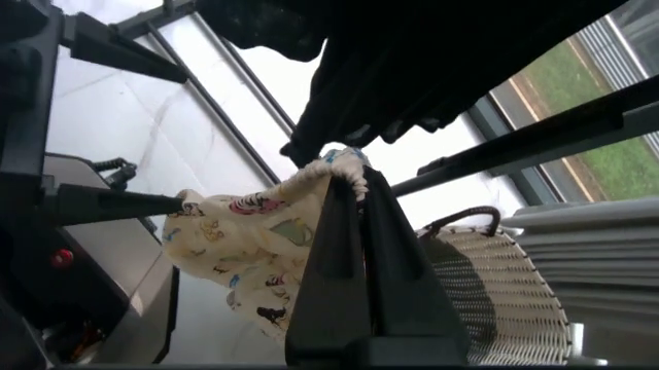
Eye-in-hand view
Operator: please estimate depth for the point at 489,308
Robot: That's 748 mm.
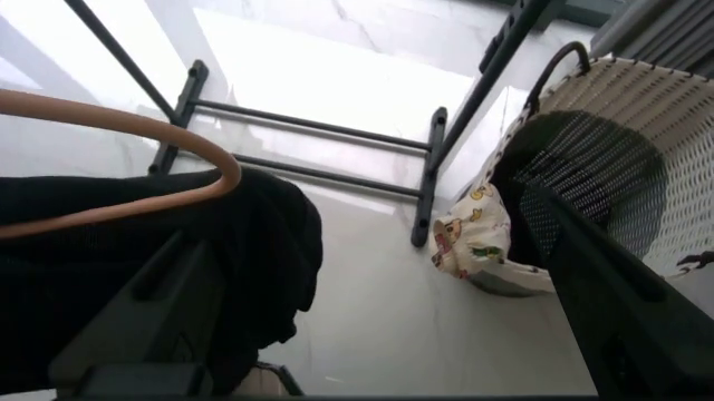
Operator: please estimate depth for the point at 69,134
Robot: That's 969 mm.
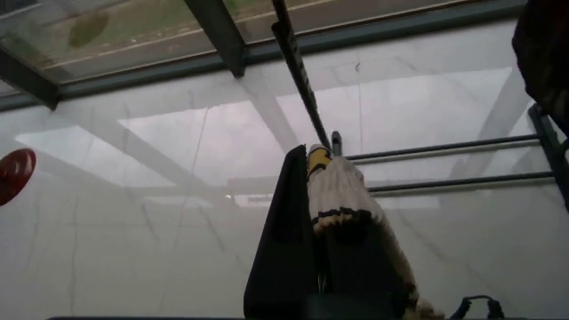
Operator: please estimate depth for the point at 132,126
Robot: That's 1618 mm.
